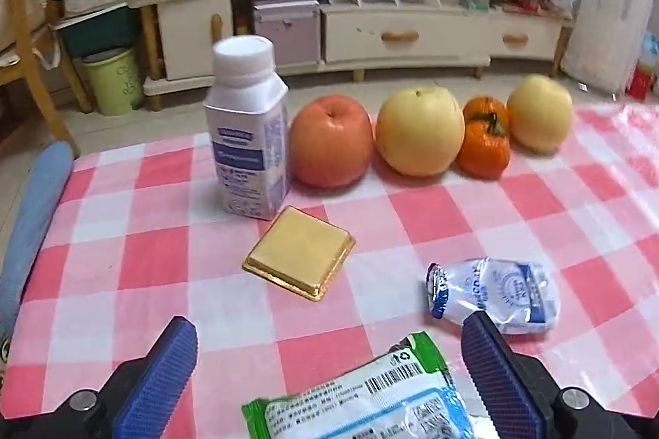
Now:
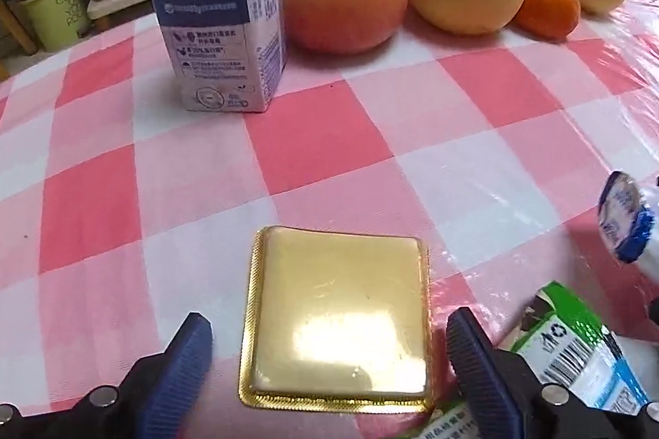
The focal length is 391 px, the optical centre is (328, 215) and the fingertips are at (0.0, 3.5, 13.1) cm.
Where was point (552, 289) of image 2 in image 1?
[418, 335]
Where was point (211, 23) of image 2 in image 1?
[243, 166]
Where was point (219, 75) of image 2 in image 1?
[244, 195]
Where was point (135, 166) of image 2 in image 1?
[187, 239]
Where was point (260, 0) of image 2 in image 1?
[272, 158]
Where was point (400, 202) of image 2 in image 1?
[337, 282]
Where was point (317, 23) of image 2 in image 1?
[308, 168]
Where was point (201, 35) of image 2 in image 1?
[236, 172]
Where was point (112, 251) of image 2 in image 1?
[168, 285]
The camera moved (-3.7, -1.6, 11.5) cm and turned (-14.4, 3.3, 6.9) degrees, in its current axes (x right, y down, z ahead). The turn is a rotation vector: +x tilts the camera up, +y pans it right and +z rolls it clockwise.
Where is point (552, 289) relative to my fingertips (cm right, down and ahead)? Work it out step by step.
In image 1: (418, 335)
Lens distortion: too large to triangulate
Depth by eye ≈ 11.7 cm
Right of the camera ≈ 7.7 cm
Down from the camera ≈ 2.6 cm
Offset = (right, down, depth) − fingertips = (7.7, 2.6, 11.7) − (0.0, 3.5, 13.1) = (7.7, -0.9, -1.4) cm
Between the fingers? no
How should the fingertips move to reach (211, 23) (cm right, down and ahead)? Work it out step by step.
In image 1: (243, 166)
Lens distortion: too large to triangulate
Depth by eye ≈ 13.6 cm
Right of the camera ≈ -4.6 cm
Down from the camera ≈ -7.6 cm
Offset = (right, down, depth) − fingertips = (-4.6, -7.6, 13.6) − (0.0, 3.5, 13.1) = (-4.6, -11.1, 0.5) cm
Between the fingers? no
